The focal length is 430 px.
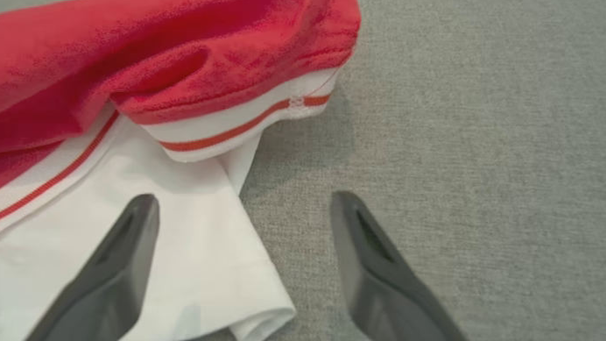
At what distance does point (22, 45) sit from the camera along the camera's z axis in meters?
0.13

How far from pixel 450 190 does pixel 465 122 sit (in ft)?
0.13

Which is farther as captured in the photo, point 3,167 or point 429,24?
point 429,24

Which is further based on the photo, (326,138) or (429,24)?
(429,24)

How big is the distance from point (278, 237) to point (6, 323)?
96 mm

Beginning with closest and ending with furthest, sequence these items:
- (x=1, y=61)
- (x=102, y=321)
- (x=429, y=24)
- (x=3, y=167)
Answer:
(x=102, y=321)
(x=1, y=61)
(x=3, y=167)
(x=429, y=24)

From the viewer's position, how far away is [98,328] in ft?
0.22

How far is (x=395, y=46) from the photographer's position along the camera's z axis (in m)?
0.24

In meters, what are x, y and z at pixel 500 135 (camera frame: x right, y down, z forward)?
(0.082, -0.015, 0.198)

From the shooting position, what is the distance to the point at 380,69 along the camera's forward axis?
0.739 ft

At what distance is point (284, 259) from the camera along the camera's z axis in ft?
0.51

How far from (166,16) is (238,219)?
0.07 m

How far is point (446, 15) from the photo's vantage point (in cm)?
26.2

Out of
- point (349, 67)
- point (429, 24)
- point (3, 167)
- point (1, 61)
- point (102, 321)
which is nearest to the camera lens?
point (102, 321)

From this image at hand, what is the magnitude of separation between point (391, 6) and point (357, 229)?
20.6 centimetres

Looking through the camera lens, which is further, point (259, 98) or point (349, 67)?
point (349, 67)

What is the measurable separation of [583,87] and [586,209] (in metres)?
0.07

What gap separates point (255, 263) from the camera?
13.9cm

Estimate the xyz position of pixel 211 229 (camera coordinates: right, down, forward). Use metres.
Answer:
(-0.032, 0.021, 0.150)

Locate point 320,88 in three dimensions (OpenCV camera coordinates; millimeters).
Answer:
(6, -29, 155)

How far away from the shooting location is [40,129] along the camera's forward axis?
6.06 inches

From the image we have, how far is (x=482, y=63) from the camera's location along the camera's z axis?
231 mm

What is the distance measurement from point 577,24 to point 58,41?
0.26 meters
